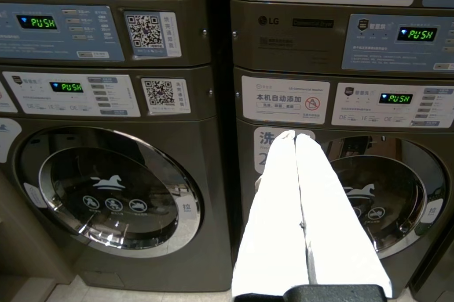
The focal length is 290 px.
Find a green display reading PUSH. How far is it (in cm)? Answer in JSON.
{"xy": [38, 22], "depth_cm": 58.1}
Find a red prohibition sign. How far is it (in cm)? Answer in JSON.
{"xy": [312, 102], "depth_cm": 66.5}
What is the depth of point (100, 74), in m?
0.65
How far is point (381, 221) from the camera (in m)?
0.93
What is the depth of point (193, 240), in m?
1.04
